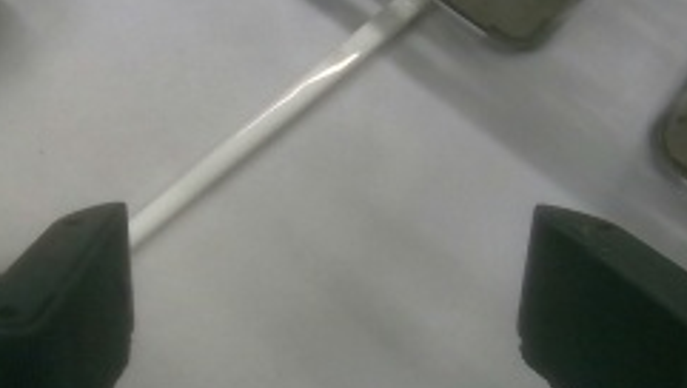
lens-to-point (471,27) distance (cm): 17.9
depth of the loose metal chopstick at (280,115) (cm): 17.0
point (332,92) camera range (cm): 17.2
